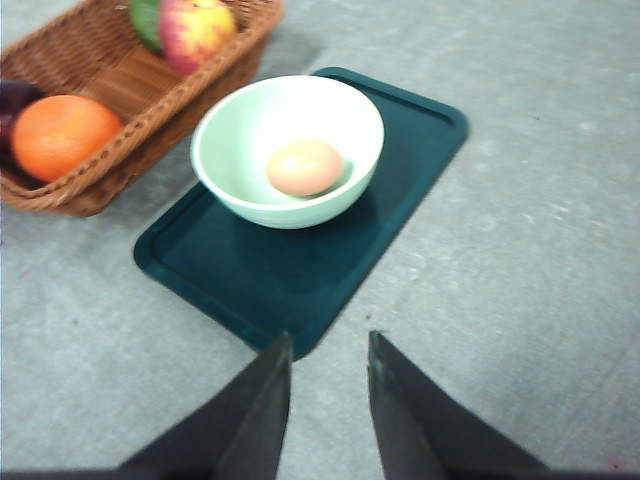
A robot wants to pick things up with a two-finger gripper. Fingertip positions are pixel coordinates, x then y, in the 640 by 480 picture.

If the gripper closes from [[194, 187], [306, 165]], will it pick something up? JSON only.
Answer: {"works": true}

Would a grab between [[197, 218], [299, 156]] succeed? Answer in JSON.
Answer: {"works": true}

